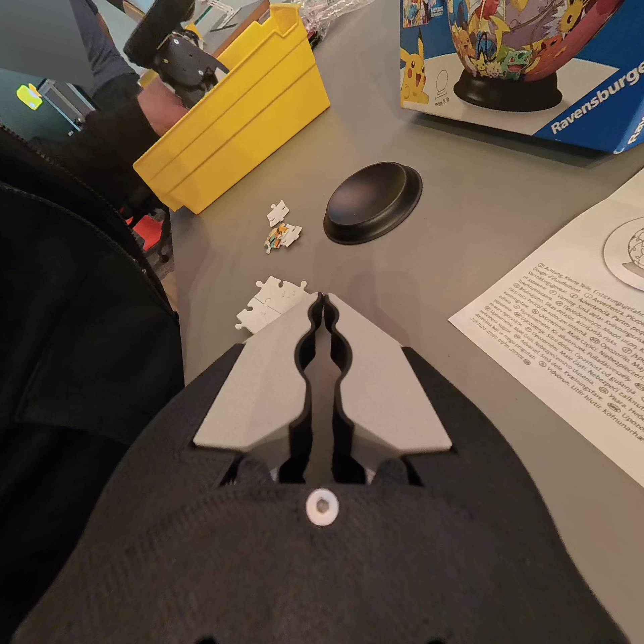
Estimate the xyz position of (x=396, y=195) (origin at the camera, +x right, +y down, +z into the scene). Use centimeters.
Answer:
(5.9, -9.9, 21.2)

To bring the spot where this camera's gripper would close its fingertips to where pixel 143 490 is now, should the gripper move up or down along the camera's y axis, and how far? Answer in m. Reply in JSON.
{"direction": "down", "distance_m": 0.049}

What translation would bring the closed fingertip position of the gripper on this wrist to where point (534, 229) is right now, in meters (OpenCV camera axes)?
(0.124, -0.039, 0.006)

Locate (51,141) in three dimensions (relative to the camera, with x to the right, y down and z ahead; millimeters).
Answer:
(-382, -254, 381)

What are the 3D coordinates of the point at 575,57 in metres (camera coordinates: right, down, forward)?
(0.129, -0.134, 0.137)

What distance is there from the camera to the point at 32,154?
0.697 ft

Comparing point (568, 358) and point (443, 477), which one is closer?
point (443, 477)

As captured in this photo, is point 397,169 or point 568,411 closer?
point 568,411

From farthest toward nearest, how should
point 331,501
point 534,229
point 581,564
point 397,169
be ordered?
point 397,169 > point 534,229 > point 581,564 > point 331,501

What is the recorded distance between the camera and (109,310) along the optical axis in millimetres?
230

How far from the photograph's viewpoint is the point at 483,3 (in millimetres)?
163

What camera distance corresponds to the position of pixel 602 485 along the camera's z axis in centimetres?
10.0

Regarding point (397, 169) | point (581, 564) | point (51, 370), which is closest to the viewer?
point (581, 564)

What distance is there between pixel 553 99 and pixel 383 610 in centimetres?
23.7

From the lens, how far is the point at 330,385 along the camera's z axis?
176 millimetres

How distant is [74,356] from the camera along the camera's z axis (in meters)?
0.197

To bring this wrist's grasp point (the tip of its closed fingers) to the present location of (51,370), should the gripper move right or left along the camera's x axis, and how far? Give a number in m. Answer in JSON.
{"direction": "left", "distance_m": 0.183}

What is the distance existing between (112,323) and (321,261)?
0.185 metres

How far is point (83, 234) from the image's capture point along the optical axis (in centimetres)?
22.7

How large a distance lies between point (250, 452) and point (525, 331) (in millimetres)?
142

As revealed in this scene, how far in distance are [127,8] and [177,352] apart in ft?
4.645

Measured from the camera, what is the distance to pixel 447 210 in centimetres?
19.6

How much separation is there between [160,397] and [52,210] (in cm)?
16.9

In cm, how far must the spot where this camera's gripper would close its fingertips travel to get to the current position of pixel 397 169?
14.9

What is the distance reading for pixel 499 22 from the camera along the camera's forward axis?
160mm

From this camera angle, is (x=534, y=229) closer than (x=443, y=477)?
No

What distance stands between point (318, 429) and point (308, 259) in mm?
150
